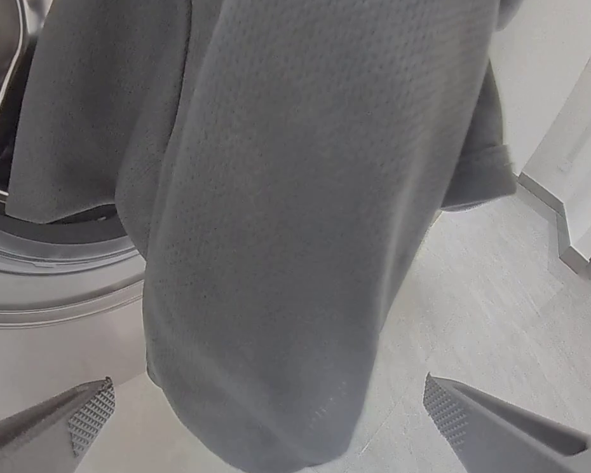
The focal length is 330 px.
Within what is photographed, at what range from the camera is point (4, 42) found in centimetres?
27.0

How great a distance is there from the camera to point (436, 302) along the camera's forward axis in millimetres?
904

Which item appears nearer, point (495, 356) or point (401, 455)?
point (401, 455)

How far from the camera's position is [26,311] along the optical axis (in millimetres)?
229

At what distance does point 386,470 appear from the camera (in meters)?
0.509

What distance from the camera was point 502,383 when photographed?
757 mm

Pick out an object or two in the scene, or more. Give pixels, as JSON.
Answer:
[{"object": "garment", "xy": [288, 113]}]

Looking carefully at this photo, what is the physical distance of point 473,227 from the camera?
1377mm

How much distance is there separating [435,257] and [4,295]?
111.9 cm

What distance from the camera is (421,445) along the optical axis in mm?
566

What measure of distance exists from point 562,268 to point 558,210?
1.021 metres

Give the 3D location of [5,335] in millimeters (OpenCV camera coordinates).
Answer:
(-253, 93, 221)

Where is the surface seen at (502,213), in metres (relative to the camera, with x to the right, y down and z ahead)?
(1.158, -0.116, 1.688)

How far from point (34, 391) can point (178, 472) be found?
235 mm

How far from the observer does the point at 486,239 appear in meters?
1.350

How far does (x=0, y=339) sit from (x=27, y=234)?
4.30 inches

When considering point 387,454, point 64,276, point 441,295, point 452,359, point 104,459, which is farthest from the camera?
point 441,295

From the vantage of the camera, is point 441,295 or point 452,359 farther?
point 441,295
